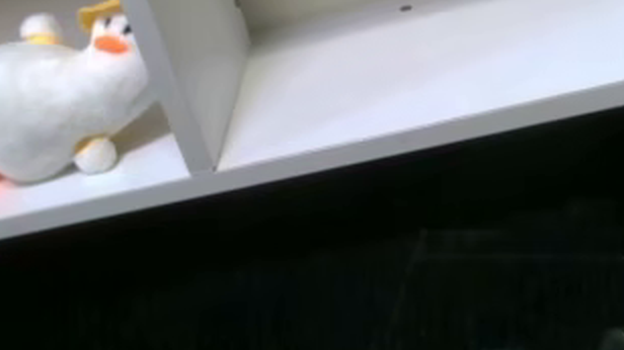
Point (479, 284) lies at roughly 33.6 centimeters from the camera.
The camera is separated from point (189, 306) by 38.0 centimeters.
The distance from the camera to point (290, 110) is 35.6 centimeters.
Out of point (219, 344) and point (432, 168), the one further from the camera is point (432, 168).
The estimated depth of point (414, 37) from the camera is 39.7 centimeters.
From the viewpoint of this photo, point (276, 65) is 41.6 centimeters away.
Between point (219, 344) and point (414, 37), the distance is 20.8 centimeters.
